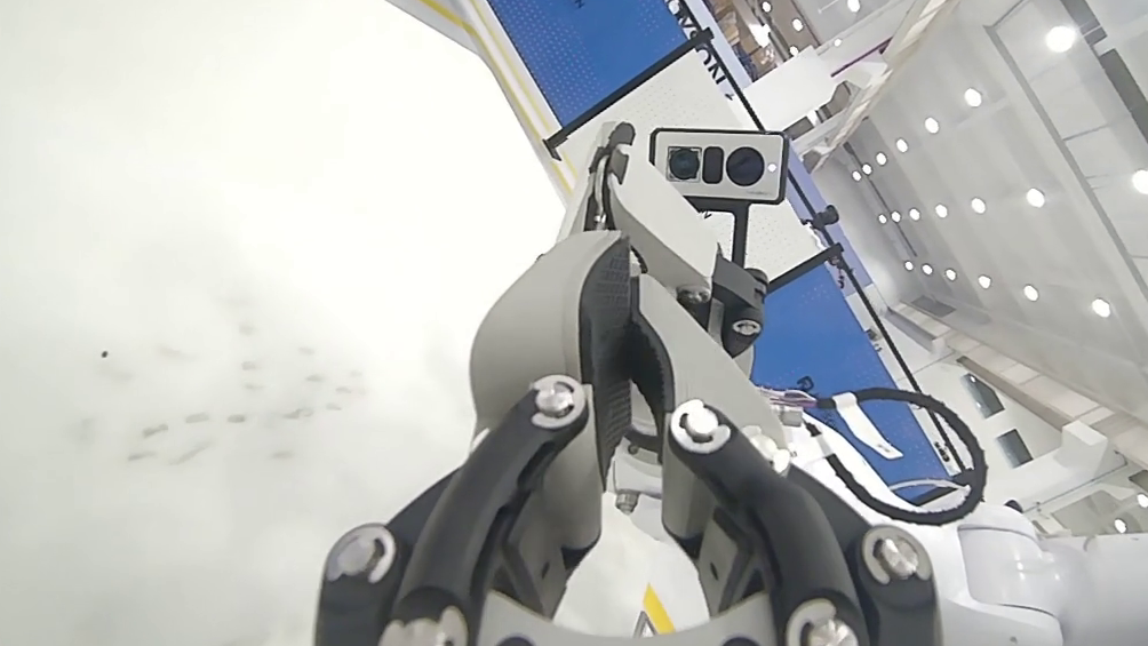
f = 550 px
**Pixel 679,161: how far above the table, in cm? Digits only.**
19.0

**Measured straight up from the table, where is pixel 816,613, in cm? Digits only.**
19.4

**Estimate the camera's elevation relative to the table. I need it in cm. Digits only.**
20.8

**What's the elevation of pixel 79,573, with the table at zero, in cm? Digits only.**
0.0

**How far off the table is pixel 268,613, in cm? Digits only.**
0.0

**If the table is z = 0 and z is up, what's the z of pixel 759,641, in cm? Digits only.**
18.7

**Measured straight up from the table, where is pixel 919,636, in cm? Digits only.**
20.3

